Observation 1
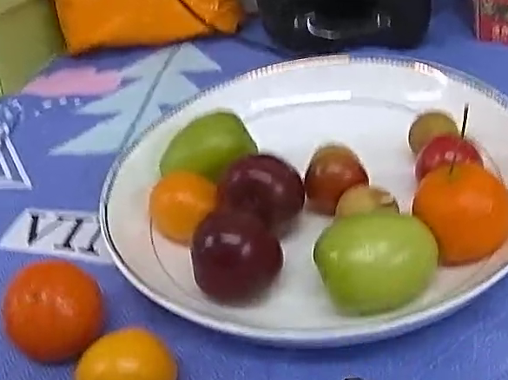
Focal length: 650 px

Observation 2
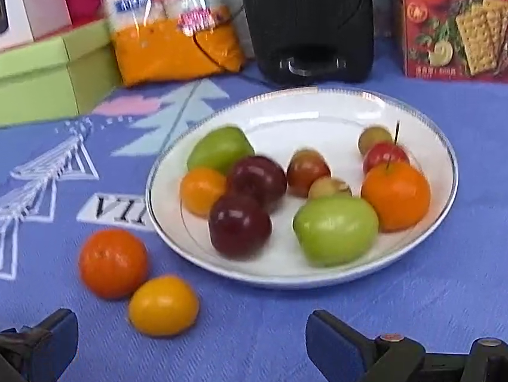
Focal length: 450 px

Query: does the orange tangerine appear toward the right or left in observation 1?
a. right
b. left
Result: b. left
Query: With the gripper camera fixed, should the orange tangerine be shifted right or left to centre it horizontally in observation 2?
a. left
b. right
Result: b. right
